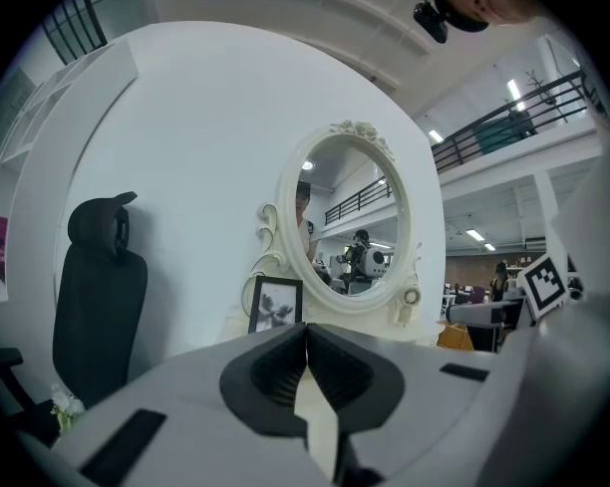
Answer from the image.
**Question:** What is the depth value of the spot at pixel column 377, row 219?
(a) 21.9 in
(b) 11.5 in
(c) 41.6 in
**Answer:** (a) 21.9 in

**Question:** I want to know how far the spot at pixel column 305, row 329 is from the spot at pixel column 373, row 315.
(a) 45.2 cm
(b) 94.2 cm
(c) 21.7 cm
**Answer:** (a) 45.2 cm

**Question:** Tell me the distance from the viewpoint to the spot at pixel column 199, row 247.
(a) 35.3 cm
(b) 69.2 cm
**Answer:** (a) 35.3 cm

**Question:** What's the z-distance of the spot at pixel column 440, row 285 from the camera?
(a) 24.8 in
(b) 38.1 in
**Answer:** (a) 24.8 in

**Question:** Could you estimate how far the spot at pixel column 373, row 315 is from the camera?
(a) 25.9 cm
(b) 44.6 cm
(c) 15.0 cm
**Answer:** (b) 44.6 cm

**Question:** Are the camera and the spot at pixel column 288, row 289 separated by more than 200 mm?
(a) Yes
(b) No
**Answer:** (a) Yes

